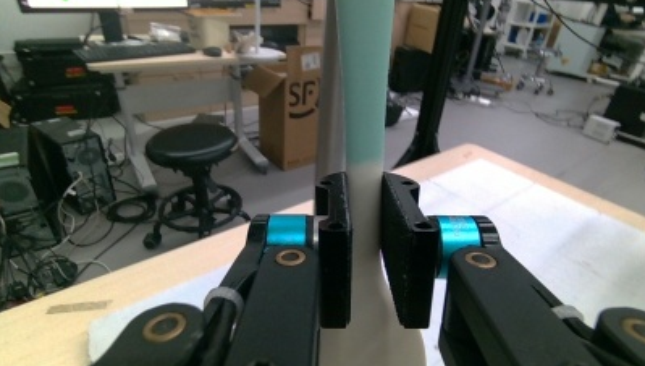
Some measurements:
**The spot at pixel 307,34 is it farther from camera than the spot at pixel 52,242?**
yes

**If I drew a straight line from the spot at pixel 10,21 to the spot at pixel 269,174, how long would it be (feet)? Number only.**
6.2

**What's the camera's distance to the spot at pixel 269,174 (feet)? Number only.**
6.4

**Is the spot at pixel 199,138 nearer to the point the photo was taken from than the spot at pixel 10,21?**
yes

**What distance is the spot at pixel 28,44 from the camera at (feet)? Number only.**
7.3

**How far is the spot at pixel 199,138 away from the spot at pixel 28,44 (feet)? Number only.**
5.9

